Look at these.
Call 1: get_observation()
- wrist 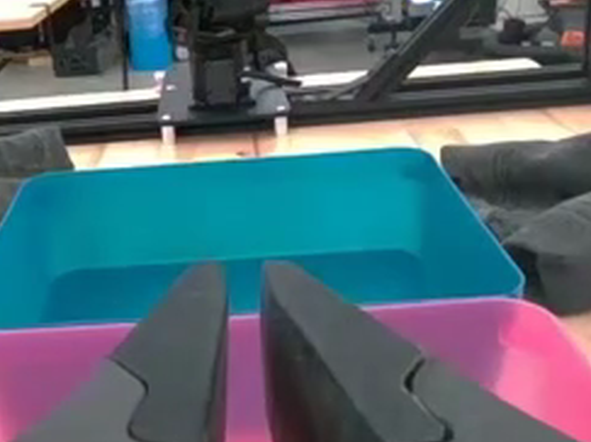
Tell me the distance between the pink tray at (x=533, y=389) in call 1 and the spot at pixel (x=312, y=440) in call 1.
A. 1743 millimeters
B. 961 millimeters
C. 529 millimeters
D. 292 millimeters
D
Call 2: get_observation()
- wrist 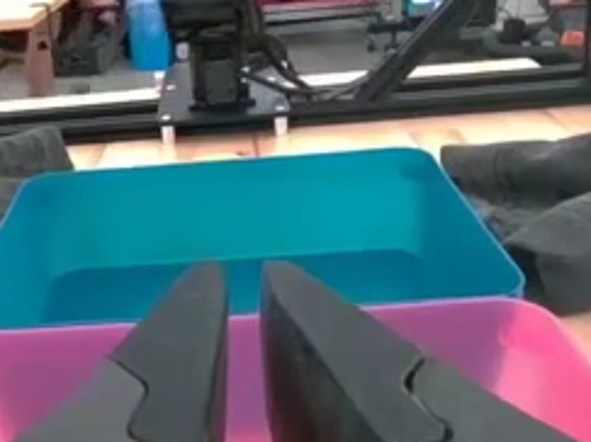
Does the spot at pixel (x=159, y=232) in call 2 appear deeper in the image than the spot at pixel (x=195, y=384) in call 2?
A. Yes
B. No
A
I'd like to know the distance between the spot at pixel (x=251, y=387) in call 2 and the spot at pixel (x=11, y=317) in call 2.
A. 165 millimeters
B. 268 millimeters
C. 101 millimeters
A
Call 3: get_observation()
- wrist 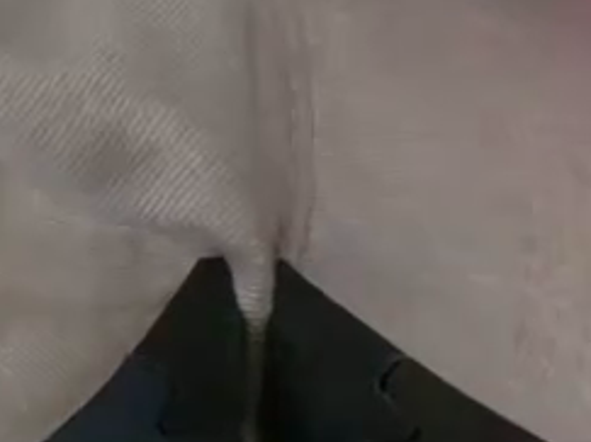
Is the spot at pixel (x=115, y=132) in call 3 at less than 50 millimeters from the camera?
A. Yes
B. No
B
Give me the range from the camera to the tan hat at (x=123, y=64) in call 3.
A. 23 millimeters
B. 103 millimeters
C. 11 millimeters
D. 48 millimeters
B
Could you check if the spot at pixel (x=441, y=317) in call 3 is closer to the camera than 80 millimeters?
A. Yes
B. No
B
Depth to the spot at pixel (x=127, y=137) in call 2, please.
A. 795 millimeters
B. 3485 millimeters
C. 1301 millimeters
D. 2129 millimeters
A
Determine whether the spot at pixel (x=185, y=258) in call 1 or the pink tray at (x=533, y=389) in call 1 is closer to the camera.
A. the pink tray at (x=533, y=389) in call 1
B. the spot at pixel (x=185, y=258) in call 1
A
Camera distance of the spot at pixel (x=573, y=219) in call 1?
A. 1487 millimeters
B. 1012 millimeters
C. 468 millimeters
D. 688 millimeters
C
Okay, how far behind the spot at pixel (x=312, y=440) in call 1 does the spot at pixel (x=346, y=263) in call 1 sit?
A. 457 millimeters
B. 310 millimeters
A
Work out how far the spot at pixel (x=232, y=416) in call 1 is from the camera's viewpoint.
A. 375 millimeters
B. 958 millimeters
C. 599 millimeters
A
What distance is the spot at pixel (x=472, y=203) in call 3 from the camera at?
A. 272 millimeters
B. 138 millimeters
B
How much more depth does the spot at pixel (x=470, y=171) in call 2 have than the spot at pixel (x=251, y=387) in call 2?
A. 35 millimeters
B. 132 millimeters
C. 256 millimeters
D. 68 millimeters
C
